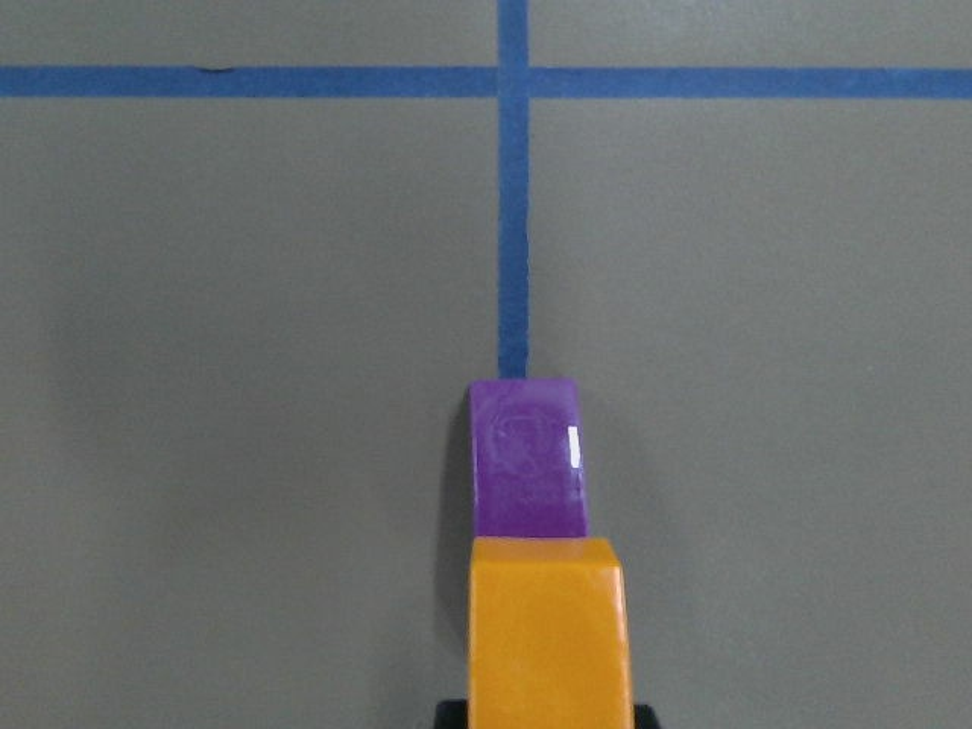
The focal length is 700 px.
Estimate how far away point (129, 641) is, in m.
0.223
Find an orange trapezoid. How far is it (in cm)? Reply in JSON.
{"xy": [549, 632], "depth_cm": 14.2}
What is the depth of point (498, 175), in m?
0.226
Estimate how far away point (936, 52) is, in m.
0.228
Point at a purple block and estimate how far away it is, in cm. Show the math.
Location: (526, 454)
Opposite edges: (472, 460), (581, 457)
Size in the image = √((581 − 472)² + (460 − 457)²) = 109 px
Real size ≈ 3.0 cm
Distance = focal length × real size ÷ size in the image = 700 × 3.0 ÷ 109 = 19.3 cm
